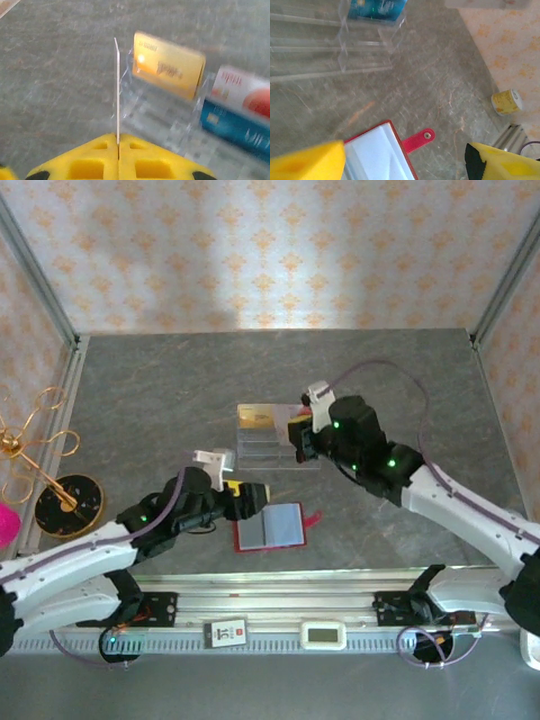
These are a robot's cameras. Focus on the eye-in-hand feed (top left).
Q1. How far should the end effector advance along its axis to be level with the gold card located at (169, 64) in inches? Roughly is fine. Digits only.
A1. 7

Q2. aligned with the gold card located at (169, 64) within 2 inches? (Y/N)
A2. N

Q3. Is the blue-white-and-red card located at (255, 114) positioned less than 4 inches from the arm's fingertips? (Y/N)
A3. N

